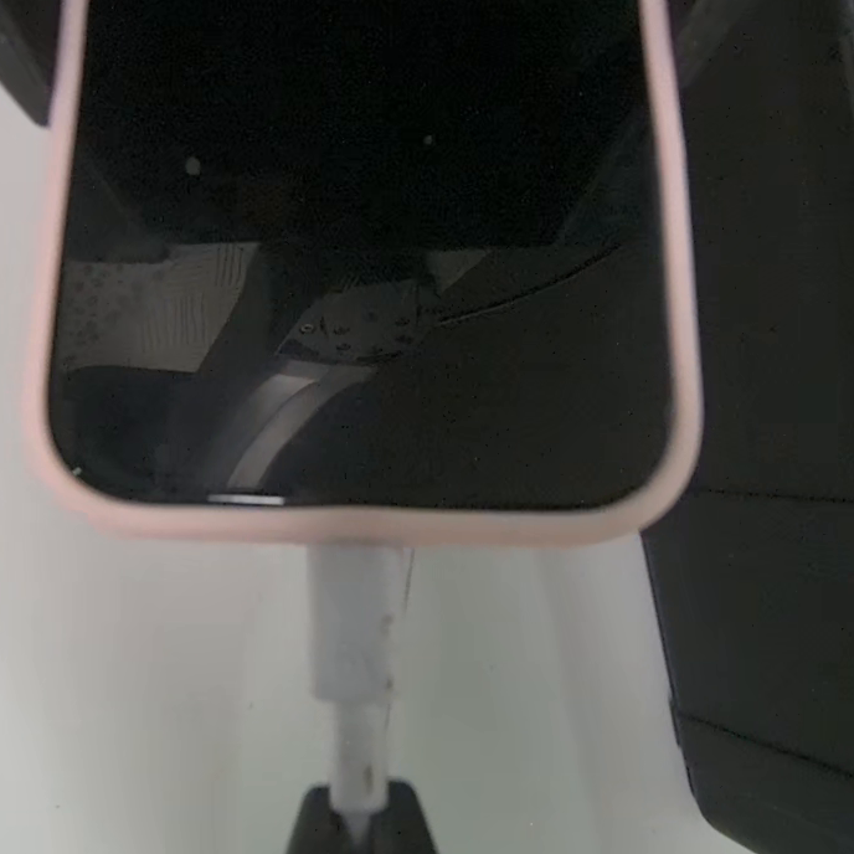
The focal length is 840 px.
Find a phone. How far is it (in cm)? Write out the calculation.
Position in the image: (365, 314)
Edges: (56, 86), (675, 86)
Apparent size = 675 − 56 = 619 px
True size ≈ 7.0 cm
Distance from the camera = focal length × true size / apparent size = 840 × 7.0 / 619 = 9.5 cm
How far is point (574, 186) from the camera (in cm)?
9.3
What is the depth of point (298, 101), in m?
0.095
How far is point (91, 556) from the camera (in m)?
0.190
